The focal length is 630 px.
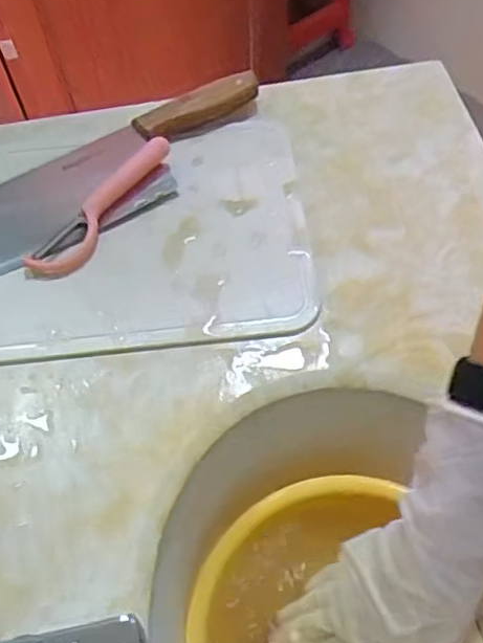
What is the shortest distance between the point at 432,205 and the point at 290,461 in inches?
9.41

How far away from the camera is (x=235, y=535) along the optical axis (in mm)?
475

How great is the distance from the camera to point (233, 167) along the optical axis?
54.2 cm

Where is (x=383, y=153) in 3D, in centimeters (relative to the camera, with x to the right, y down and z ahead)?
(12.4, -14.6, 54.6)

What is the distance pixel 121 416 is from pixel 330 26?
62.22 inches

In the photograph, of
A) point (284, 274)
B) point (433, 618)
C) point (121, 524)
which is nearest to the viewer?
point (433, 618)

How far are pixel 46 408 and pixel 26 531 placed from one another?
83 mm

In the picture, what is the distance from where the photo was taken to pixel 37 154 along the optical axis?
54.4 centimetres

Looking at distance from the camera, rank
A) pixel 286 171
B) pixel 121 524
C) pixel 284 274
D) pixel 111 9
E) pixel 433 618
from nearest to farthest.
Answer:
pixel 433 618 → pixel 121 524 → pixel 284 274 → pixel 286 171 → pixel 111 9

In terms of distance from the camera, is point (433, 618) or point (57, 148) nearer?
point (433, 618)

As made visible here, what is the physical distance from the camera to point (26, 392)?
44.7 centimetres

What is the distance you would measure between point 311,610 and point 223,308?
0.221 metres

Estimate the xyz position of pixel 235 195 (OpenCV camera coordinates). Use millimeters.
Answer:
(-5, -107, 528)

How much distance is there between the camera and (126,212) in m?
0.511

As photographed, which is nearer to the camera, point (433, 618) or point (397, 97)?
point (433, 618)

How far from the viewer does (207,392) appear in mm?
444

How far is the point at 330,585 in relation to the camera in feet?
1.414

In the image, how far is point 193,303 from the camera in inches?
18.69

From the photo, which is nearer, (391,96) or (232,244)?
(232,244)

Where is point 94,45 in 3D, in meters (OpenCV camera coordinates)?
(-0.332, -0.626, 1.410)

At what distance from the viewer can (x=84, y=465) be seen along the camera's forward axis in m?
0.424

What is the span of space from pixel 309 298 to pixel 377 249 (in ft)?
0.239

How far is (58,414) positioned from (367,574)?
23.0cm
